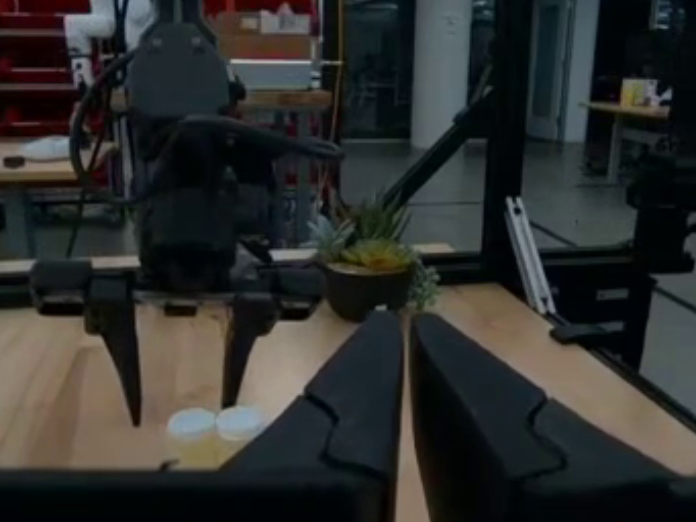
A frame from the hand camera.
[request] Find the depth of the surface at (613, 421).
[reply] About 20.5in.
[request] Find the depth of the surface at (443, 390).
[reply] About 3.3in.
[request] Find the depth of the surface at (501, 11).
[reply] About 29.9in.
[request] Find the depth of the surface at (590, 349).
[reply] About 25.7in.
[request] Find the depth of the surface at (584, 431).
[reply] About 2.6in.
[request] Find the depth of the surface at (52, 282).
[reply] About 15.4in.
